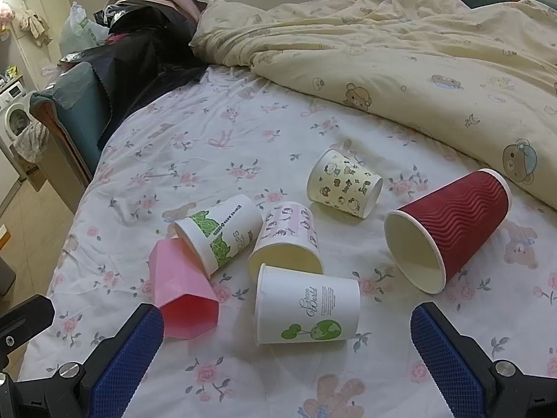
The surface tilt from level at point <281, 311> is 40°.
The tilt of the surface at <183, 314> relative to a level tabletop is 87°.
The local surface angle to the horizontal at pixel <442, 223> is 17°.
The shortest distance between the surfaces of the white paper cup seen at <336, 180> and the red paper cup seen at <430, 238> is 4.2 cm.
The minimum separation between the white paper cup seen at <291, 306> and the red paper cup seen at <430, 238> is 6.1 cm.
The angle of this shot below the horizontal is 43°.
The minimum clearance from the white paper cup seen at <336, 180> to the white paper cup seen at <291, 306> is 10.2 cm.
